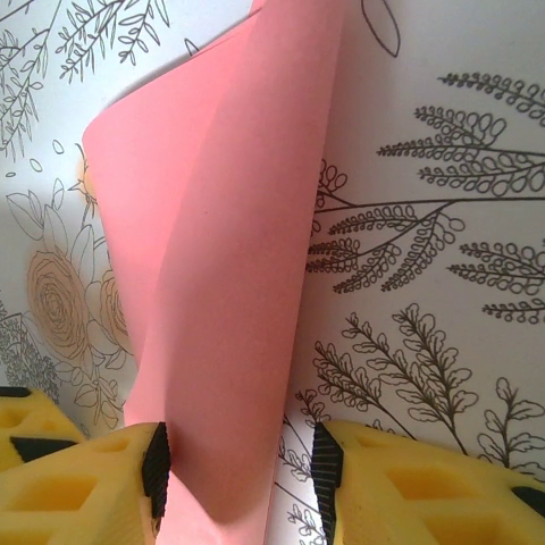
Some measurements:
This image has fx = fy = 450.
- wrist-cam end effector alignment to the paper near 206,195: 0.8 centimeters left, then 4.7 centimeters up
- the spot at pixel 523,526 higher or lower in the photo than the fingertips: lower
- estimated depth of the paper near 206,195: 9.1 centimeters
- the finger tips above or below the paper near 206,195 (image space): below
